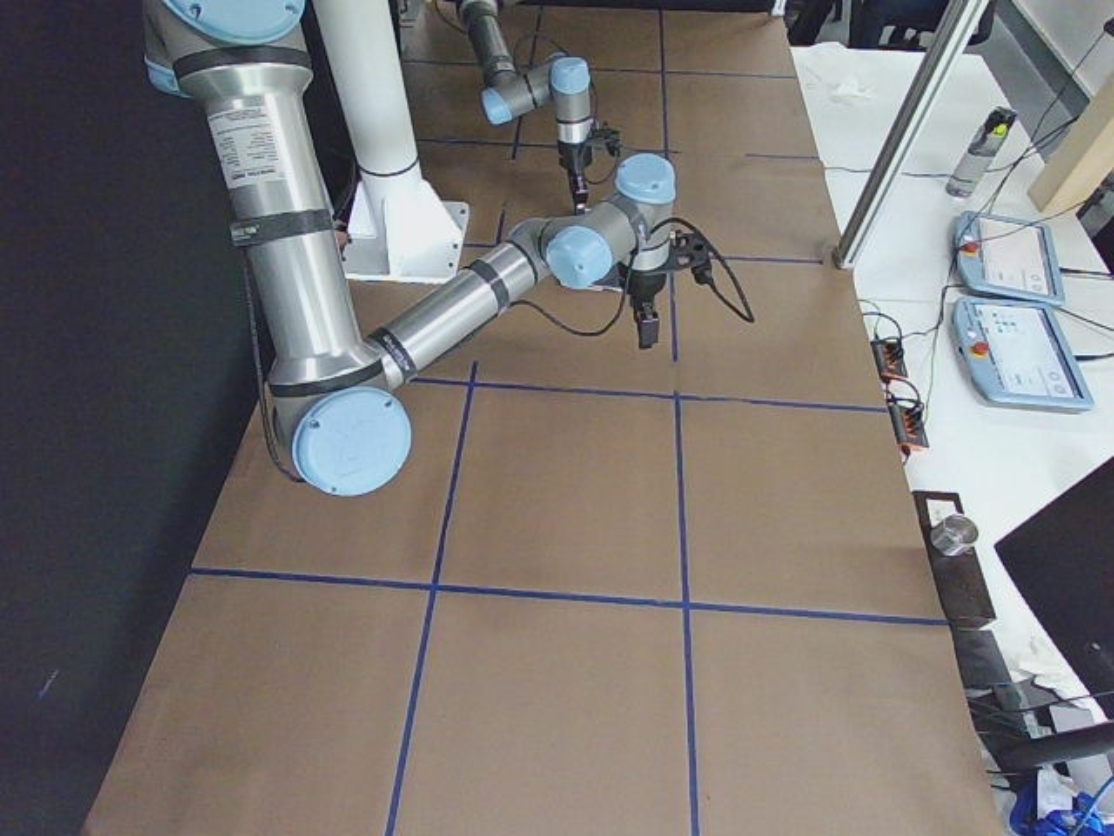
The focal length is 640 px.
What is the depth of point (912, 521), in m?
1.091
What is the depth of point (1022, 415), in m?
1.338
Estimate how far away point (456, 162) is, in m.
1.665
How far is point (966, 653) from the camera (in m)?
1.026
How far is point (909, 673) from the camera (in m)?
0.948
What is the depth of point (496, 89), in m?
1.394
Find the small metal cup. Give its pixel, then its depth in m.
(951, 535), 1.086 m
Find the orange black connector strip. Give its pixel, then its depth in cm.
(907, 422), 128.4 cm
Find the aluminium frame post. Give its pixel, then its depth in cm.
(958, 33), 102.0 cm
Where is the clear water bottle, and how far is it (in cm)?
(980, 150), 168.0 cm
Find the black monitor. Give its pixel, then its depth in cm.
(1060, 556), 88.6 cm
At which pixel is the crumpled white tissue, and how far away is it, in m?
(850, 91), 2.036 m
